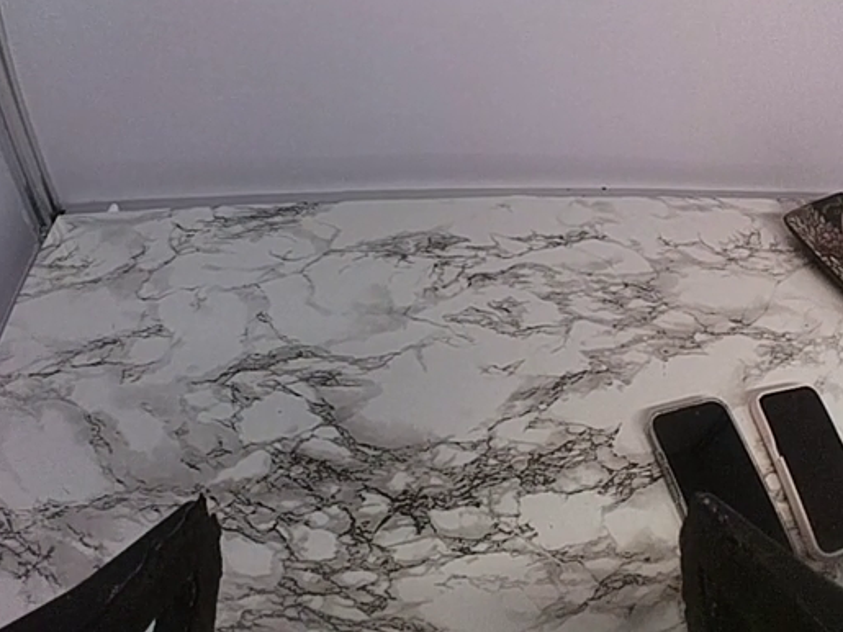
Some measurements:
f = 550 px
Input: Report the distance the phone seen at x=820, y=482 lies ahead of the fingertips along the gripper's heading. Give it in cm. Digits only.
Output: 16.6
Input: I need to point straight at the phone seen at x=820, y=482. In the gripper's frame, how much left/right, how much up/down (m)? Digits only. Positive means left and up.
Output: [-0.288, -0.212]
